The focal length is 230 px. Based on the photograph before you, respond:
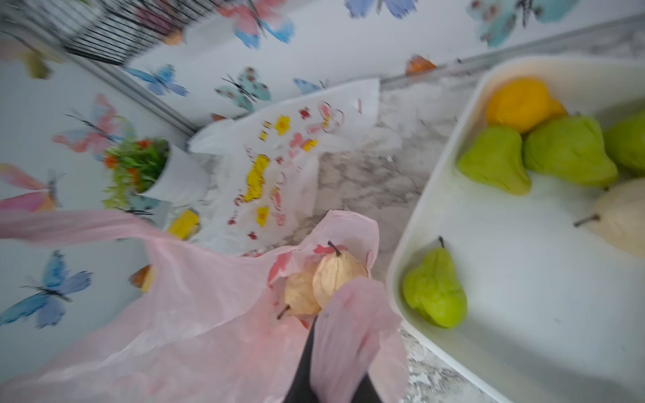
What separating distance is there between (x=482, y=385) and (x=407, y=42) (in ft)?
1.53

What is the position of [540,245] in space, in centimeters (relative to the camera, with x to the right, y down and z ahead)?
(26.6, 5.2, 27.7)

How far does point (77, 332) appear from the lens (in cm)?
49.7

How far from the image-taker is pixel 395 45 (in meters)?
0.41

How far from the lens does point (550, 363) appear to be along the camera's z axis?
0.24 meters

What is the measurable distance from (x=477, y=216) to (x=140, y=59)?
73.1 cm

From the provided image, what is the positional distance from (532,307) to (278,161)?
0.39 meters

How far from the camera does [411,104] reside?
41.6 cm

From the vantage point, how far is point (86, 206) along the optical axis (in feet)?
1.70

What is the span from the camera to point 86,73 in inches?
20.35

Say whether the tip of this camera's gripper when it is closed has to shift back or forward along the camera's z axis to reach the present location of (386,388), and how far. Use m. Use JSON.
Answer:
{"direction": "forward", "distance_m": 0.049}

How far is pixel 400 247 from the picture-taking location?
11.00 inches

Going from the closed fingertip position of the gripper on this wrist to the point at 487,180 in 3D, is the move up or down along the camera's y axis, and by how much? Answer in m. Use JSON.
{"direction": "up", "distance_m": 0.074}

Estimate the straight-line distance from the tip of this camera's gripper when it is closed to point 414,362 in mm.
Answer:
273

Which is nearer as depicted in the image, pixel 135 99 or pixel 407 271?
pixel 407 271

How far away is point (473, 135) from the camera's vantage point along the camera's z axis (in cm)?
31.8

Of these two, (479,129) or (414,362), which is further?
(479,129)

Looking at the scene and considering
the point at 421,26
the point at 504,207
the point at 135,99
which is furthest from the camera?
the point at 135,99

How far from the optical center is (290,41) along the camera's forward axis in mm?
429

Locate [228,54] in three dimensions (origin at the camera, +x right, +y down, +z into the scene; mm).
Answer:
(-200, -284, 470)

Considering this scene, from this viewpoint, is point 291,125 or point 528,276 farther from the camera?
point 291,125

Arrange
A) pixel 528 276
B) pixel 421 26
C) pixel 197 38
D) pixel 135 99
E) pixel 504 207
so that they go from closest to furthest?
pixel 528 276, pixel 504 207, pixel 421 26, pixel 197 38, pixel 135 99

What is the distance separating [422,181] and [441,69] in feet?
0.72

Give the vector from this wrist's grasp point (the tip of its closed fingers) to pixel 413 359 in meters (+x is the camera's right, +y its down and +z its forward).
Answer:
(0.116, 0.144, 0.200)

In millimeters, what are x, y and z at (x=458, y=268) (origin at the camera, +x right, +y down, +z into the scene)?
(182, 87, 306)

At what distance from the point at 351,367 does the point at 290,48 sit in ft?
1.64

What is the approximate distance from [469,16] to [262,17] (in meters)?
0.34
